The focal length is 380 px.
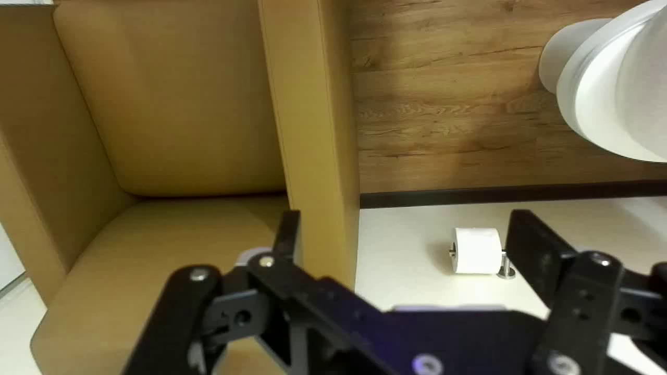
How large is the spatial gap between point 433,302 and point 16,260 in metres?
1.156

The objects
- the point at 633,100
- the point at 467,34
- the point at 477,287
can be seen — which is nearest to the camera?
the point at 633,100

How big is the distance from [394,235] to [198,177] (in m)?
0.627

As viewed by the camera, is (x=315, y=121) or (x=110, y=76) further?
(x=110, y=76)

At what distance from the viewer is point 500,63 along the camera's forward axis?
126.5 centimetres

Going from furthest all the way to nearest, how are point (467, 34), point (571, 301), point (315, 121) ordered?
point (467, 34) → point (315, 121) → point (571, 301)

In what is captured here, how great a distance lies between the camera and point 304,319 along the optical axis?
3.59 inches

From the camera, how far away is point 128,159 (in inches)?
38.51

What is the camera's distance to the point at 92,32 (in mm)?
840

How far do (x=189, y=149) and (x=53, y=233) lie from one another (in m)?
0.333

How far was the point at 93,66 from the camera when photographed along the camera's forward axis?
874 mm

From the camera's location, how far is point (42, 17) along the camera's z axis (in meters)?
0.795

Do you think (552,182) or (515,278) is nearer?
(515,278)

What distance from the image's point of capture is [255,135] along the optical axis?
3.033 ft

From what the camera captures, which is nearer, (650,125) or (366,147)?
(650,125)

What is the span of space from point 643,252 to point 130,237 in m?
1.395

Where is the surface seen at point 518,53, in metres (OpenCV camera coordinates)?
(0.594, -0.439, 1.247)

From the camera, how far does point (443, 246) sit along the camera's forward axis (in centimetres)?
117.5

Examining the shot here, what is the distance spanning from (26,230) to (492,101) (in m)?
1.351

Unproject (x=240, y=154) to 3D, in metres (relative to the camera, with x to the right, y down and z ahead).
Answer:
(-0.239, -0.083, 0.952)

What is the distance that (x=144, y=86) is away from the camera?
34.88 inches

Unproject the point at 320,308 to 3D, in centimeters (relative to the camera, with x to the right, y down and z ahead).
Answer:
(-0.4, 2.8, 8.8)

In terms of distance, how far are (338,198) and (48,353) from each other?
633 mm
